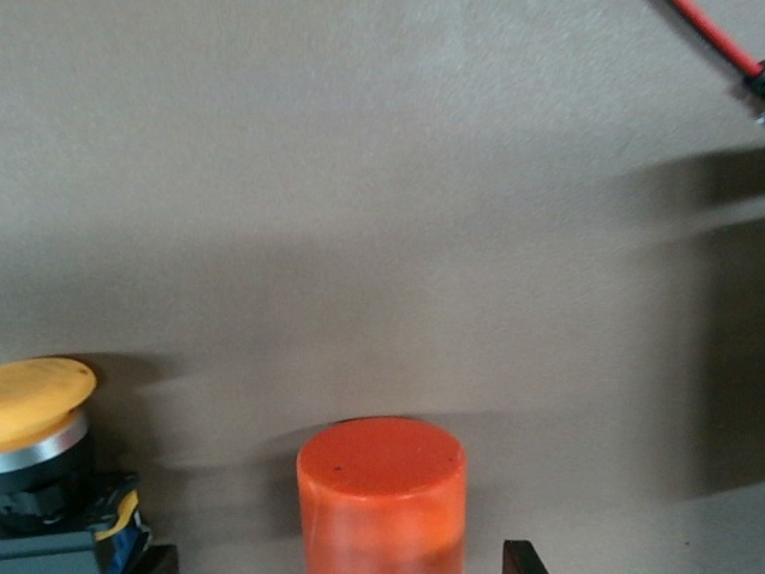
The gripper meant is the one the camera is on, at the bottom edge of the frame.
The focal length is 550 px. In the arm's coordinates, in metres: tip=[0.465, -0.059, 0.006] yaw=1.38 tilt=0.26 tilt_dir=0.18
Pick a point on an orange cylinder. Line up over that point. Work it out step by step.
Orange cylinder: pixel (382, 546)
Spot straight below the gripper: (344, 552)
Error right in the picture ≈ 0.009 m
Error up in the picture ≈ 0.022 m
Picture right, in the arm's axes = (cos(yaw), sin(yaw)) = (cos(1.38), sin(1.38)) = (0.190, 0.982)
Picture up, in the arm's axes = (-sin(yaw), cos(yaw)) = (-0.982, 0.190)
Move = error right × picture right + error up × picture up = 0.009 × (0.190, 0.982) + 0.022 × (-0.982, 0.190) = (-0.020, 0.013) m
Target = tip + move = (0.465, -0.059) + (-0.020, 0.013) = (0.445, -0.046) m
Length of the move = √((-0.020)² + 0.013²) = 0.024 m
Lined up before moving (within 0.02 m)? 0.024 ≥ 0.02, so no
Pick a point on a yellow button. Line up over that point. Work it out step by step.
Yellow button: pixel (23, 482)
Spot straight below the gripper: (344, 552)
Error right in the picture ≈ -0.079 m
Error up in the picture ≈ 0.038 m
Picture right, in the arm's axes = (cos(yaw), sin(yaw)) = (cos(1.38), sin(1.38)) = (0.190, 0.982)
Picture up, in the arm's axes = (-sin(yaw), cos(yaw)) = (-0.982, 0.190)
Move = error right × picture right + error up × picture up = -0.079 × (0.190, 0.982) + 0.038 × (-0.982, 0.190) = (-0.052, -0.070) m
Target = tip + move = (0.465, -0.059) + (-0.052, -0.070) = (0.413, -0.129) m
Length of the move = √((-0.052)² + (-0.070)²) = 0.087 m
Lined up before moving (within 0.02 m)? 0.087 ≥ 0.02, so no
